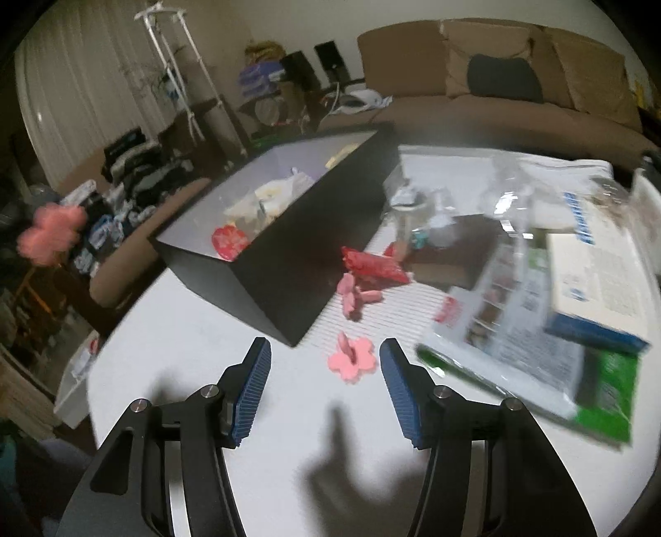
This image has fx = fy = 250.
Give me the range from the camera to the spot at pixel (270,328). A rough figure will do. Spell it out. Nine inches
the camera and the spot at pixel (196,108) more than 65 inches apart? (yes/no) No
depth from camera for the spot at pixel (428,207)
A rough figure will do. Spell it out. Twelve inches
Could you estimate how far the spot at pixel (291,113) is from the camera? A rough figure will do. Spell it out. Sixty-two inches
